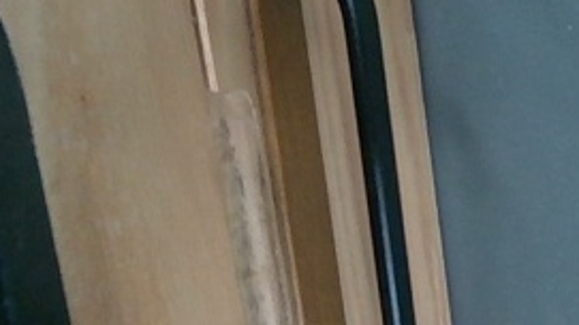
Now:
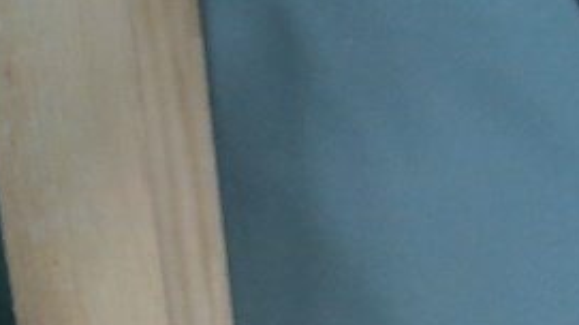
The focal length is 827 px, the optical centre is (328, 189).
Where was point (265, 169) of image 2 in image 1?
[482, 162]
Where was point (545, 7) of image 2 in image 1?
out of view
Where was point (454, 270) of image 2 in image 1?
out of view
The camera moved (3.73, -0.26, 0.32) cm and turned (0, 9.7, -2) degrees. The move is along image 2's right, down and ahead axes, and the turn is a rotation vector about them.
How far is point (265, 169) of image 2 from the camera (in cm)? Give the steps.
Same point in image 1: (482, 162)
Lens distortion: small
Without the rotation = (482, 162) rotated by (0, -9.7, 2) degrees = (341, 165)
Disparity in x = 341 - 265 = 76 px
Pixels from centre = 341 - 328 = 13 px
Depth = (focal length * move right - pixels from centre * move ahead) / disparity = (827 * 3.73 - 13 * 0.32) / 76 = (3084.71 - 4.16) / 76 = 3080.55 / 76 = 40.5 cm
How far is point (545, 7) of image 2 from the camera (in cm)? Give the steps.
Same point in image 1: out of view, so can't triangulate
Depth by eye ≈ 34.7 cm
